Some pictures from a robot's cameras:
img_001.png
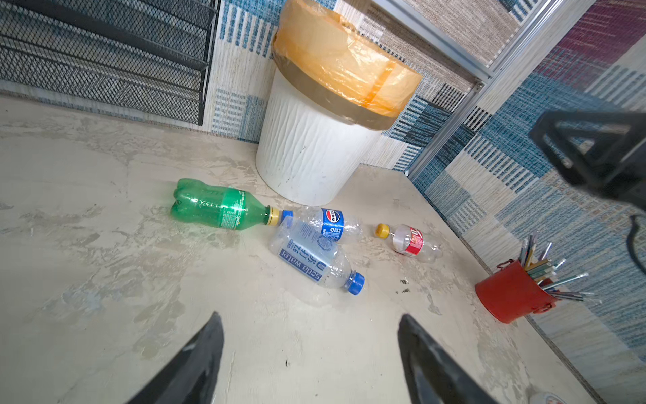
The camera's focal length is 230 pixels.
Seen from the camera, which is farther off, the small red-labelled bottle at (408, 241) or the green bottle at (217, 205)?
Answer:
The small red-labelled bottle
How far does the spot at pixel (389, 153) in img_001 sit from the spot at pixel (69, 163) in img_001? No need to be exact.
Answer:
82 centimeters
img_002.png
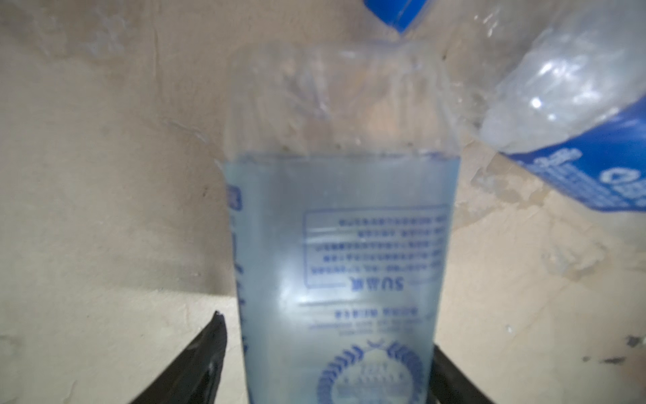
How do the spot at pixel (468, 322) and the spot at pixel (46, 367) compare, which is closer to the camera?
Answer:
The spot at pixel (46, 367)
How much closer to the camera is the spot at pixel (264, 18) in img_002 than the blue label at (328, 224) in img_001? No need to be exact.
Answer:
33 centimeters
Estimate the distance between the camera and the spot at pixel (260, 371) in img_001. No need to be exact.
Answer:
26 centimeters
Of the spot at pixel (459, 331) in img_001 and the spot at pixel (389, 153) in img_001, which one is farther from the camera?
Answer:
The spot at pixel (389, 153) in img_001
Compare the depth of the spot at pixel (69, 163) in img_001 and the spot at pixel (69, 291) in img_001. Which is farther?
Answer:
The spot at pixel (69, 163) in img_001
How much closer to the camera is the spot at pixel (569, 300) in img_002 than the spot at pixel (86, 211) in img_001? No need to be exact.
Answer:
16 centimeters
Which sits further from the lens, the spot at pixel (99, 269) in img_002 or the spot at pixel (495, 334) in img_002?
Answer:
The spot at pixel (495, 334) in img_002
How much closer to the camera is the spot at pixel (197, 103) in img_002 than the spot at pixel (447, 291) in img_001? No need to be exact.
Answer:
42 centimeters
